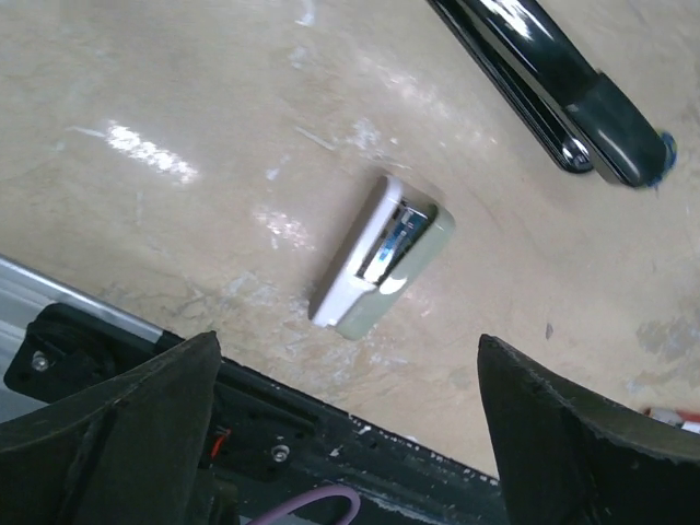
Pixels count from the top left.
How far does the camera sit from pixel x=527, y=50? ~8.7 in
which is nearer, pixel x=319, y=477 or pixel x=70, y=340 pixel x=70, y=340
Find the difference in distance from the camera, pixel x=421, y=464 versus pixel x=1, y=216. ~4.8 in
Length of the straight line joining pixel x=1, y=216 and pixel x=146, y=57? ~4.9 in
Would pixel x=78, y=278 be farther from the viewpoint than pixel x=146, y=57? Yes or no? yes
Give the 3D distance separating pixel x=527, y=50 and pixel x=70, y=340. ~12.3 in
